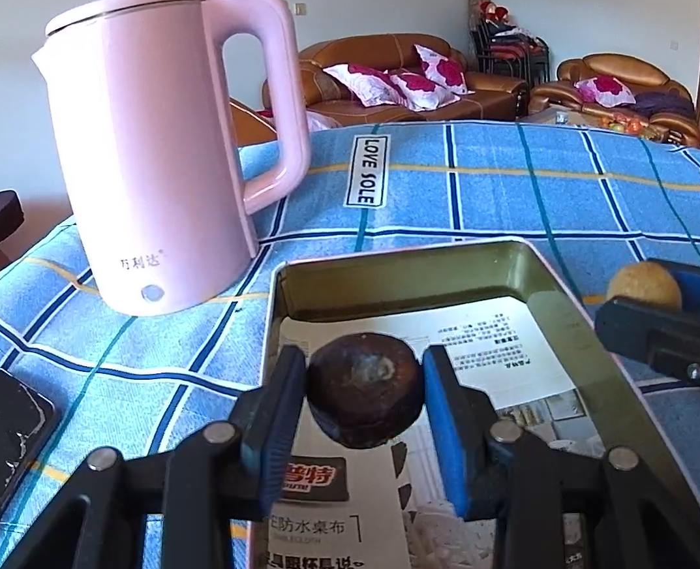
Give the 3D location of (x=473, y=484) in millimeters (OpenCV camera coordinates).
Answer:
(24, 40, 69)

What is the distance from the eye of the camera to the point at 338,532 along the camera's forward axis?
0.137 meters

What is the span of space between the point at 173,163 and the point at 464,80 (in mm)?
3091

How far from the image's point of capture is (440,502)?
14.6cm

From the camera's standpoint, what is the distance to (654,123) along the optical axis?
220.0 centimetres

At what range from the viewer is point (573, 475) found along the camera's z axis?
6.6 centimetres

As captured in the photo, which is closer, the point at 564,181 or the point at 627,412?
the point at 627,412

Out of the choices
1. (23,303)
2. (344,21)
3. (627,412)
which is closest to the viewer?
(627,412)

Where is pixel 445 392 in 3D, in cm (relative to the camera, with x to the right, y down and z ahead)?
(2.3, 2.7, 9.4)

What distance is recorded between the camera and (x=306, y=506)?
5.72 inches

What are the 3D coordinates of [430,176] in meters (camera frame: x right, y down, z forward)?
(0.072, -0.096, 0.344)

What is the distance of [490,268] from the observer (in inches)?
9.08

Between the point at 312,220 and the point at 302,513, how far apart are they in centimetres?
24.4

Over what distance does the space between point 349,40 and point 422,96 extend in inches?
27.79

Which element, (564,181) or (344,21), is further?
(344,21)

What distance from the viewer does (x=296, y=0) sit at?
213.6cm

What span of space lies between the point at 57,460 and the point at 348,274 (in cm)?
20.3

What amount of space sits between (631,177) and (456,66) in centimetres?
297.8

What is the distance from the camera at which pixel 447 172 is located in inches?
13.60

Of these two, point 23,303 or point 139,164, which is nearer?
point 139,164

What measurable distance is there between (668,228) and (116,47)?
0.450 meters

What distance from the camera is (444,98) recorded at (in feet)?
7.617

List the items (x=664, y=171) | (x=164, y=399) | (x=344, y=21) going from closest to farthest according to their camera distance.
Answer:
(x=164, y=399), (x=664, y=171), (x=344, y=21)
